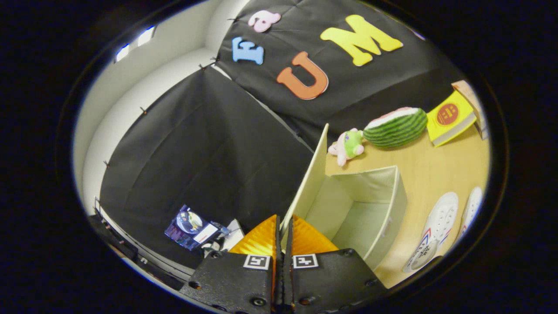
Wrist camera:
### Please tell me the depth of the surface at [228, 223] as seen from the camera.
about 91.4 centimeters

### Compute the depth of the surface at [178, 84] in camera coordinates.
about 73.0 centimeters

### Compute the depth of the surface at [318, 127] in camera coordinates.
about 89.2 centimeters

